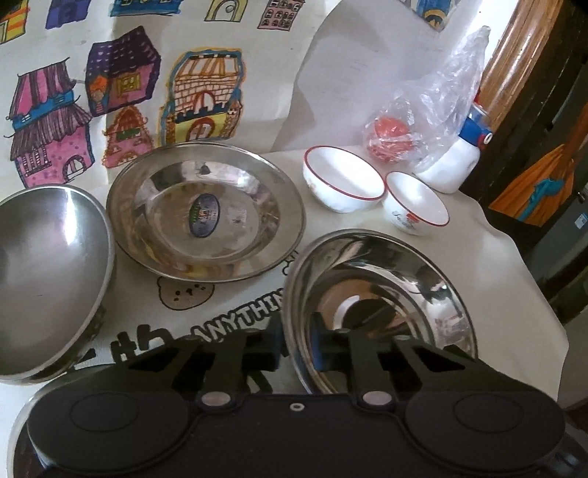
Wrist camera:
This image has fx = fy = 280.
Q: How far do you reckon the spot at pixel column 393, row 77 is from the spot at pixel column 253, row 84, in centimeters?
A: 23.0cm.
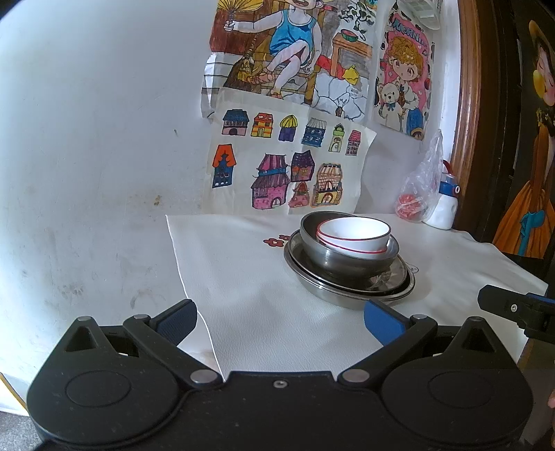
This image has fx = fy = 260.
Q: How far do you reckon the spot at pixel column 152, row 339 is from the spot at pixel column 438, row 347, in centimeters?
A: 10.7cm.
